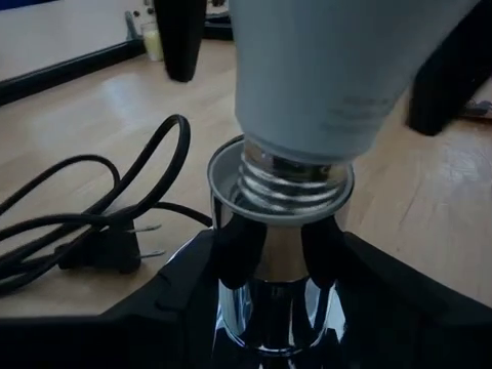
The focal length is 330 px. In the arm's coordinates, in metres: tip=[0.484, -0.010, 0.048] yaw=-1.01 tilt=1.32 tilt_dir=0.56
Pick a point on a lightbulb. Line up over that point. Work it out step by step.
Lightbulb: at (327, 72)
Going straight down, the gripper lands at: (272, 336)
Offset right in the picture: about 0.005 m
Offset up in the picture: about -0.018 m (measured in the arm's xy plane; from this camera angle, the point appears above the landing spot)
Picture right, in the arm's axes = (cos(yaw), sin(yaw)) = (cos(-1.01), sin(-1.01)) = (0.532, -0.847)
Picture up, in the arm's axes = (-sin(yaw), cos(yaw)) = (0.847, 0.532)
Move = offset right * picture right + offset up * picture up = 0.005 * (0.532, -0.847) + (-0.018) * (0.847, 0.532) = (-0.013, -0.014) m
Goal = tip + move = (0.484, -0.010) + (-0.013, -0.014) = (0.471, -0.024) m
Length of the move = sqrt((-0.013)^2 + (-0.014)^2) = 0.019 m
Already lined up (within 0.02 m)? 0.019 < 0.02, so yes
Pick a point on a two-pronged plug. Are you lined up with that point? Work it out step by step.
Two-pronged plug: at (113, 249)
Going straight down, the gripper lands at: (272, 336)
Offset right in the picture: about -0.076 m
Offset up in the picture: about 0.037 m
Picture right, in the arm's axes = (cos(yaw), sin(yaw)) = (cos(-1.01), sin(-1.01)) = (0.532, -0.847)
Picture up, in the arm's axes = (-sin(yaw), cos(yaw)) = (0.847, 0.532)
Move = offset right * picture right + offset up * picture up = -0.076 * (0.532, -0.847) + 0.037 * (0.847, 0.532) = (-0.009, 0.084) m
Goal = tip + move = (0.484, -0.010) + (-0.009, 0.084) = (0.475, 0.074) m
Length of the move = sqrt((-0.009)^2 + 0.084^2) = 0.084 m
Lined up (within 0.02 m)? 0.084 >= 0.02, so no
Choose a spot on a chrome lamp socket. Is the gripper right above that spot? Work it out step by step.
Chrome lamp socket: at (271, 309)
Going straight down, the gripper lands at: (272, 336)
Offset right in the picture: about -0.002 m
Offset up in the picture: about -0.016 m (measured in the arm's xy plane; from this camera angle, the point appears above the landing spot)
Picture right, in the arm's axes = (cos(yaw), sin(yaw)) = (cos(-1.01), sin(-1.01)) = (0.532, -0.847)
Picture up, in the arm's axes = (-sin(yaw), cos(yaw)) = (0.847, 0.532)
Move = offset right * picture right + offset up * picture up = -0.002 * (0.532, -0.847) + (-0.016) * (0.847, 0.532) = (-0.015, -0.007) m
Goal = tip + move = (0.484, -0.010) + (-0.015, -0.007) = (0.469, -0.017) m
Length of the move = sqrt((-0.015)^2 + (-0.007)^2) = 0.017 m
Lined up (within 0.02 m)? 0.017 < 0.02, so yes
